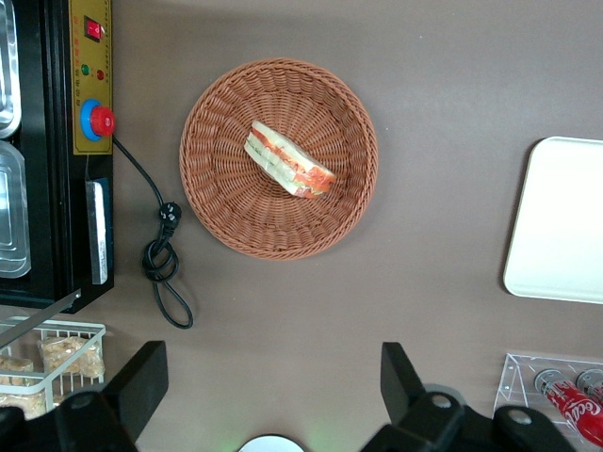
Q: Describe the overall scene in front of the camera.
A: A grey-brown surface holds a wicker basket with a sandwich in it, a pale tray at the right and a black appliance with a yellow control panel at the left. A white wire basket of packaged food sits at the lower left, and red bottles or cans lie in a clear holder at the lower right. Two black gripper fingers reach in from the bottom edge.
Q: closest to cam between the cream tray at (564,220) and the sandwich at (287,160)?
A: The sandwich, by the look of it.
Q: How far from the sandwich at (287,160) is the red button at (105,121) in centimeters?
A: roughly 27.1 cm
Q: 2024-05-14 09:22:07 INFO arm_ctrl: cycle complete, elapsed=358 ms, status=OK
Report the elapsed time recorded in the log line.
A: The elapsed time recorded is 358 ms.
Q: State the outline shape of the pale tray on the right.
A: Rectangular with rounded corners
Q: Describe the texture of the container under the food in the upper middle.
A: It has a woven texture, with strands running in rings around the centre.
